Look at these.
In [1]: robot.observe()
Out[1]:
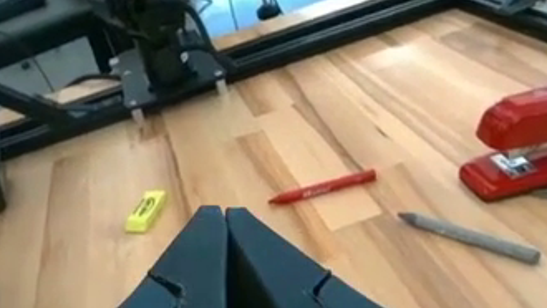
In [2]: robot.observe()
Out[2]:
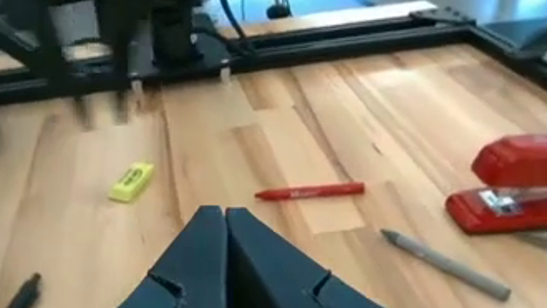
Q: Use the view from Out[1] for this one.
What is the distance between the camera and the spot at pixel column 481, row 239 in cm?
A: About 37.0 cm.
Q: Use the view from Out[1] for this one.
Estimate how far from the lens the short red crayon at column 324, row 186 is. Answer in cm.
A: About 44.8 cm.
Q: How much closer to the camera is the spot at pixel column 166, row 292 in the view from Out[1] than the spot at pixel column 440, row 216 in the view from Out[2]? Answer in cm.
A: 36.1 cm.
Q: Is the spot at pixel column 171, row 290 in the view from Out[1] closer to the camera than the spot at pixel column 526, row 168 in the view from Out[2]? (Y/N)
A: Y.
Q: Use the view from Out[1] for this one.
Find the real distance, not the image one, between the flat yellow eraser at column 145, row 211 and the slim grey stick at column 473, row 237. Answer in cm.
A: About 25.8 cm.
